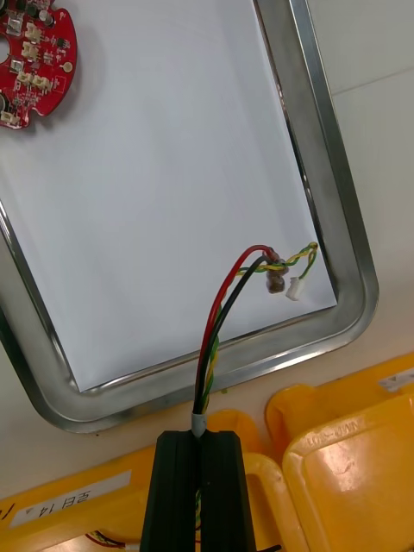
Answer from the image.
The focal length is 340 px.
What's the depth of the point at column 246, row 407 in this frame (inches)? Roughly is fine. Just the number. 11
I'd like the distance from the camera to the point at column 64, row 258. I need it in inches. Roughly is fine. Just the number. 10
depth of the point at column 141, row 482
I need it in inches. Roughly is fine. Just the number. 9
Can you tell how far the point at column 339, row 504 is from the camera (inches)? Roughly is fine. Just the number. 9
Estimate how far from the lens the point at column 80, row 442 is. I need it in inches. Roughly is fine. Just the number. 11
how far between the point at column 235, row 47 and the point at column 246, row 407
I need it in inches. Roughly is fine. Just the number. 11
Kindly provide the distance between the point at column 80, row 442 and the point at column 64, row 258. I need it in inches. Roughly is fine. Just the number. 6
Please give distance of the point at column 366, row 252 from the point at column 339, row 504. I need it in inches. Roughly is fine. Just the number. 7
